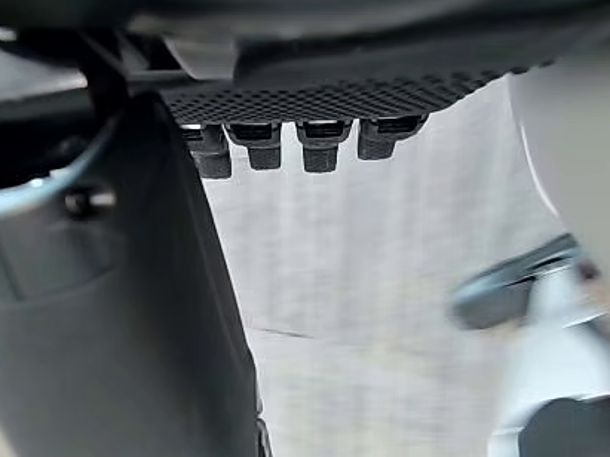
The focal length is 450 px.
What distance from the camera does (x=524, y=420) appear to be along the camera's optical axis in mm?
340

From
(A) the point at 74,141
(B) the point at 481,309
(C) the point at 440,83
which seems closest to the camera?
(A) the point at 74,141

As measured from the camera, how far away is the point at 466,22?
5.5 centimetres

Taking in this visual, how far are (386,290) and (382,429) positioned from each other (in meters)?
0.242

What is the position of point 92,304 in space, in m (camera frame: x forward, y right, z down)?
(0.049, -0.024, 0.009)

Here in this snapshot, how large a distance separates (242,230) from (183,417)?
25.46 inches

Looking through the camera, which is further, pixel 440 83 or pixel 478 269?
pixel 478 269

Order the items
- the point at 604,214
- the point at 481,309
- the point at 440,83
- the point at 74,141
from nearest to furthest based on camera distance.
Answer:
the point at 74,141
the point at 440,83
the point at 604,214
the point at 481,309

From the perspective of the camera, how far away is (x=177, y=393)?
0.192ft

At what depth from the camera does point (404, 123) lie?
0.123 m

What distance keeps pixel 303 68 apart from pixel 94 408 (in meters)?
0.051

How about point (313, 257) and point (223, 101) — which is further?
point (313, 257)

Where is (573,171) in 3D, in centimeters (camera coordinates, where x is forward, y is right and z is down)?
(9.3, 5.4, -1.1)

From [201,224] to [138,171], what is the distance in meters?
0.015

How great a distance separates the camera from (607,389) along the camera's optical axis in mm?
330

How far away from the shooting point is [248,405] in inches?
2.98

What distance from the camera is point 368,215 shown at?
25.20 inches

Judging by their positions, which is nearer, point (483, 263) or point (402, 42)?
point (402, 42)

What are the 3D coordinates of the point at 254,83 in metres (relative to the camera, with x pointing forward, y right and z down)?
(0.065, -0.007, -0.021)

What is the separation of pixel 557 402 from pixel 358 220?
35.8 cm

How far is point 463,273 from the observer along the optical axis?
2.037 ft

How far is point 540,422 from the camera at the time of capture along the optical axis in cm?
33.3

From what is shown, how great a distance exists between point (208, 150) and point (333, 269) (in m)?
0.560
